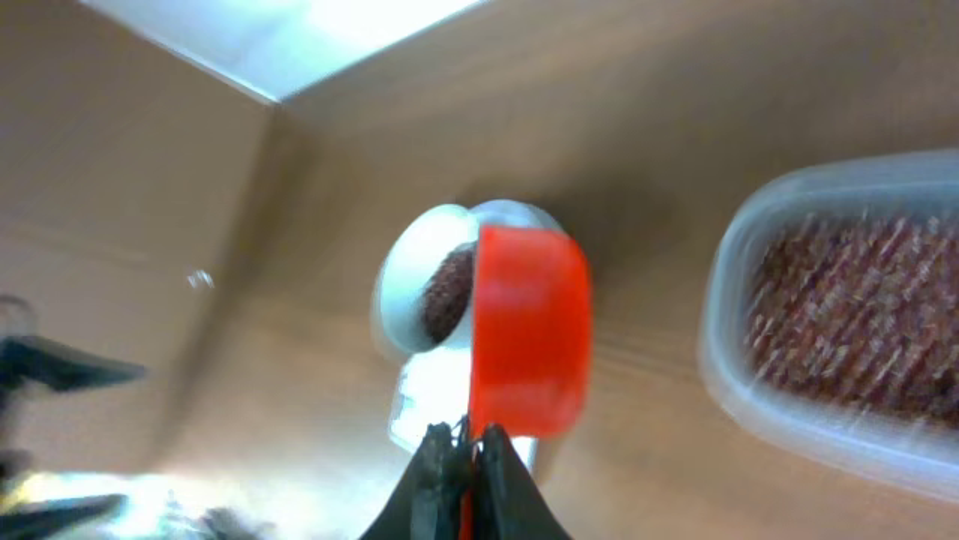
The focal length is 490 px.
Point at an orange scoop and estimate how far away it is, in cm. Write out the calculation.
Pixel: (531, 285)
Endpoints: (527, 436), (535, 229)
Size in pixels = √((535 - 527)² + (436 - 229)²) = 207 px
Physical size ≈ 5.2 cm
Depth = focal length · physical size / size in pixels = 490 · 5.2 / 207 = 12.3 cm
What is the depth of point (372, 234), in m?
0.63
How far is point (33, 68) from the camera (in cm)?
81.3
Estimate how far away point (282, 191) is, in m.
0.90
